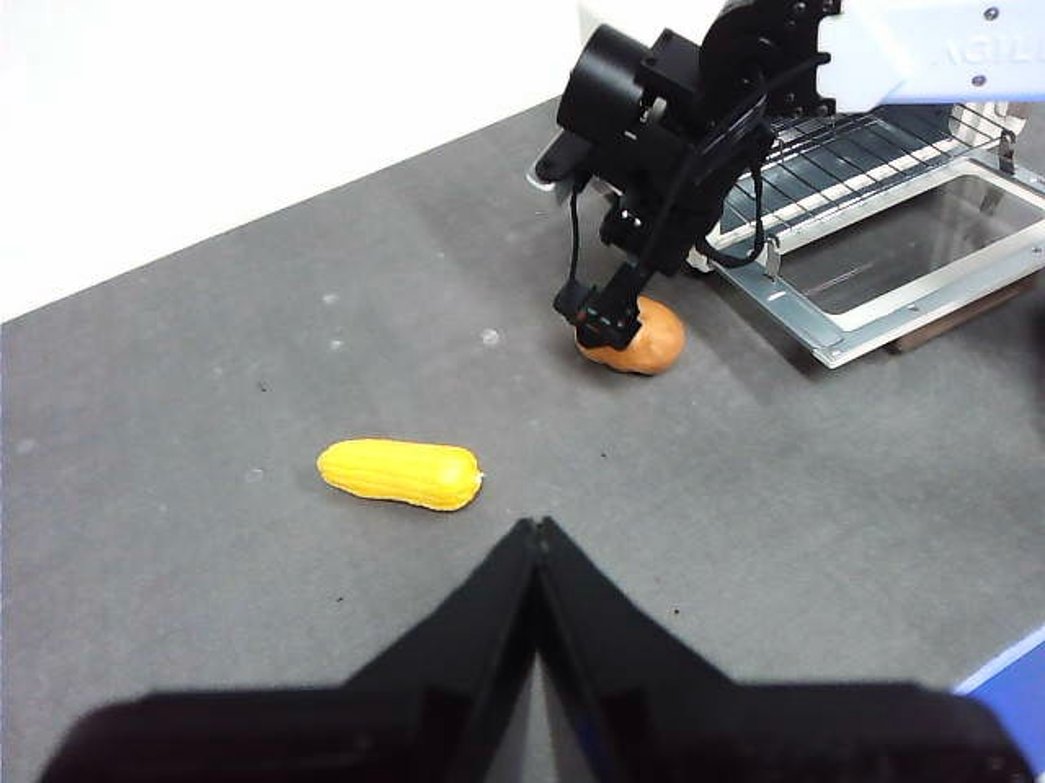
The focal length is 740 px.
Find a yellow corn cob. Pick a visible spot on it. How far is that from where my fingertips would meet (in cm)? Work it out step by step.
Where the fingertips would meet: pixel (540, 570), depth ≈ 12.3 cm
Yellow corn cob: pixel (436, 477), depth ≈ 53.0 cm
Forward = object depth − fingertip depth = 53.0 − 12.3 = 40.7 cm
Right of the fingertips ≈ -7.1 cm
Down from the fingertips ≈ 3.1 cm
Total distance = √(forward² + right² + down²) = √(40.7² + (-7.1)² + 3.1²) = 41.4 cm
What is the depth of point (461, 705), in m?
0.07
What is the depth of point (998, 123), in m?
0.68
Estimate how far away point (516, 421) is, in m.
0.60
